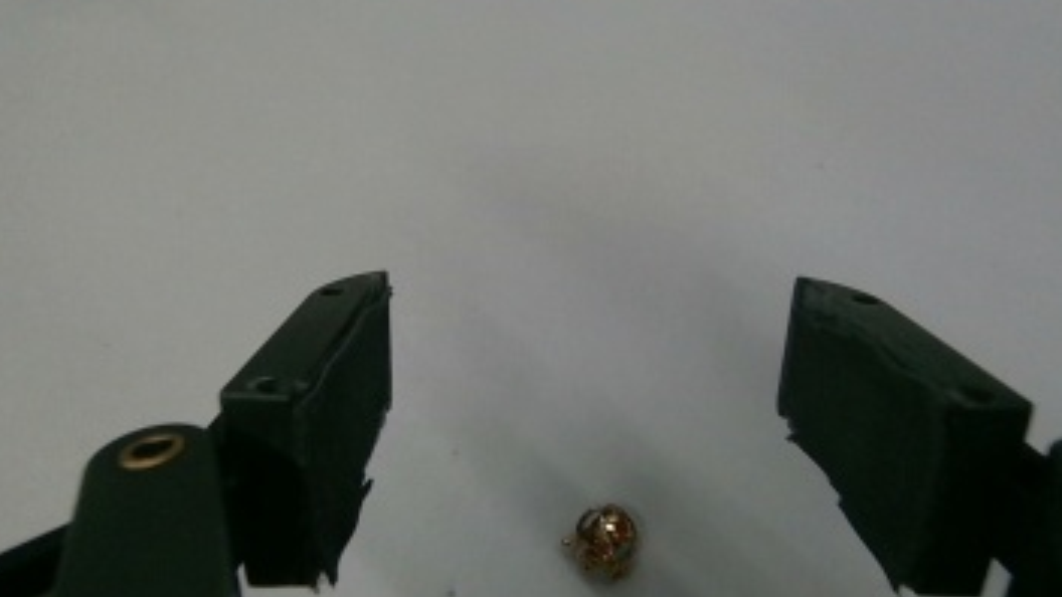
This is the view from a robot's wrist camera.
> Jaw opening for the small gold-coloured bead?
1.3 centimeters
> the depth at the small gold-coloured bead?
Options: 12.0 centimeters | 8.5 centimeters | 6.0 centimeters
12.0 centimeters
